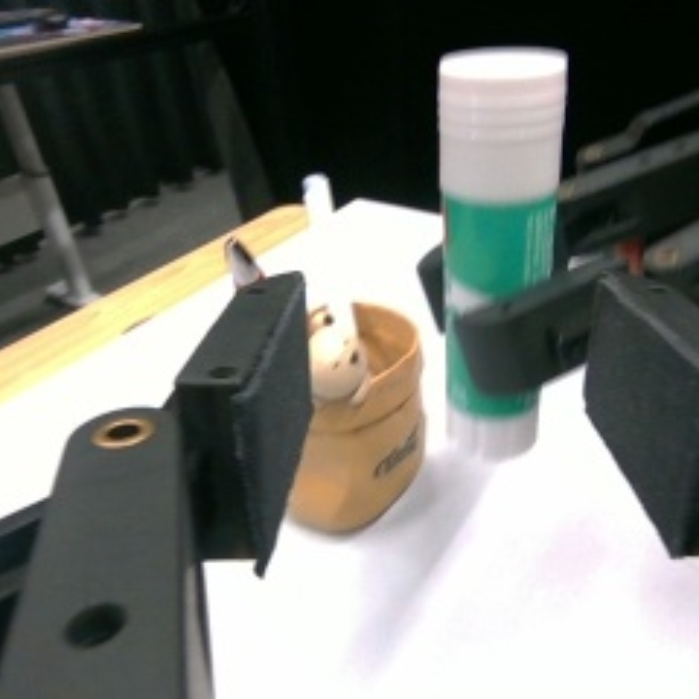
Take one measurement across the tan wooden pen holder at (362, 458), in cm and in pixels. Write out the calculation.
Real size ~ 10.2 cm
Edges: (340, 532), (401, 316)
Size in the image = sqrt((401 - 340)**2 + (532 - 316)**2) = 224 px
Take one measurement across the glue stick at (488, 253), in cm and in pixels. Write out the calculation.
Real size ~ 2.5 cm
Edges: (444, 253), (551, 253)
Size in the image = 551 - 444 = 107 px
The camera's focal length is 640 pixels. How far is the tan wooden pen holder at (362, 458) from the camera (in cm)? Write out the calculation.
Depth = focal length * real size / size in the image = 640 * 10.2 / 224 = 29.1 cm
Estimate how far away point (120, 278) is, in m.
1.978
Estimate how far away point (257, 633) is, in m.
0.252
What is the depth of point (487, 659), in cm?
23.7
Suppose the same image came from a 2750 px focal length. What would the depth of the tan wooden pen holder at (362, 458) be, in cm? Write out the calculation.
Depth = focal length * real size / size in the image = 2750 * 10.2 / 224 = 125.2 cm
